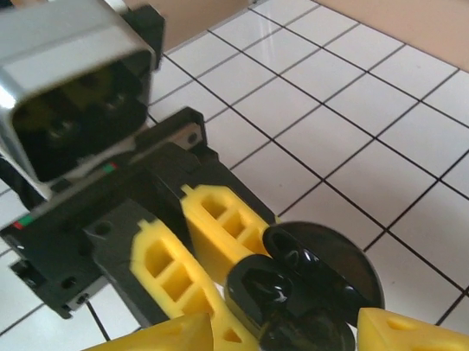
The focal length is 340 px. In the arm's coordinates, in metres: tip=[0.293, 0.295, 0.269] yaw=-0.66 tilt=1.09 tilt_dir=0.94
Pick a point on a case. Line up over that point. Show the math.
Case: at (298, 324)
Spot straight below the gripper: (284, 334)
Offset right in the image ~ 0.004 m
Offset up in the image ~ 0.003 m
Image right, in the arm's axes = (cos(yaw), sin(yaw)) = (cos(-0.66), sin(-0.66)) = (0.790, -0.613)
Image up, in the arm's axes = (-sin(yaw), cos(yaw)) = (0.613, 0.790)
Move = offset right * image right + offset up * image up = 0.004 * (0.790, -0.613) + 0.003 * (0.613, 0.790) = (0.005, 0.000) m
New position = tip + move = (0.293, 0.295) + (0.005, 0.000) = (0.298, 0.295) m
Distance to move = sqrt(0.005**2 + 0.000**2) = 0.005 m
Lined up before moving (within 0.02 m)? 0.005 < 0.02, so yes
